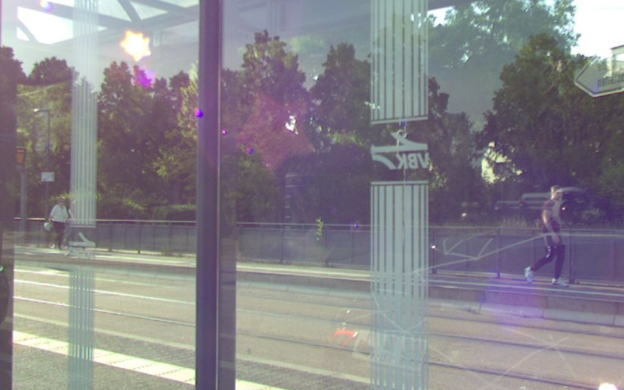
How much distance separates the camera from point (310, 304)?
1219 cm

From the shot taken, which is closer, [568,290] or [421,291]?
[568,290]

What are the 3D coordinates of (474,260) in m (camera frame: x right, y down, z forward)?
(3.20, 1.25, 14.66)

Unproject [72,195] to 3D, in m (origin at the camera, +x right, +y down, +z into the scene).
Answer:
(-0.89, 0.00, 2.71)

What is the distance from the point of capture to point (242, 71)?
2.21 meters

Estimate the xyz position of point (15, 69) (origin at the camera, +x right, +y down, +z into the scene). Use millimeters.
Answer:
(-1275, -527, 3131)

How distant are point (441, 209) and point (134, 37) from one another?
2441 cm

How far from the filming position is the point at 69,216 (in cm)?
268

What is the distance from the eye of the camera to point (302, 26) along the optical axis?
4.26 metres

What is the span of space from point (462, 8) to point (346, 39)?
0.93 feet

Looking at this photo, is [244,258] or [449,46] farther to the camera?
[244,258]

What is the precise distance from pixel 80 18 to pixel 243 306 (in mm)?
9655

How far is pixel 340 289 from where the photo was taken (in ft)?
43.5

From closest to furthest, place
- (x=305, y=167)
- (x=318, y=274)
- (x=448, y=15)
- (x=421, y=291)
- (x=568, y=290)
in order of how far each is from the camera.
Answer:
(x=448, y=15)
(x=305, y=167)
(x=568, y=290)
(x=421, y=291)
(x=318, y=274)

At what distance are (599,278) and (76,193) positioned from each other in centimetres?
1201

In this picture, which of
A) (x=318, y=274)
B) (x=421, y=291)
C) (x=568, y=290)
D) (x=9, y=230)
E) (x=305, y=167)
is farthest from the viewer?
(x=318, y=274)

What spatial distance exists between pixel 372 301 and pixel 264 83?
7.49 meters

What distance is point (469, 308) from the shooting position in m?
11.5

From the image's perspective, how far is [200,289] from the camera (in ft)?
48.7

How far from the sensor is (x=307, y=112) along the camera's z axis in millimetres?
2011

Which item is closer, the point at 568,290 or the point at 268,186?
the point at 568,290

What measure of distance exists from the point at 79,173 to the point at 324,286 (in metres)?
11.1

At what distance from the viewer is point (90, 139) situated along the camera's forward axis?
2.62m
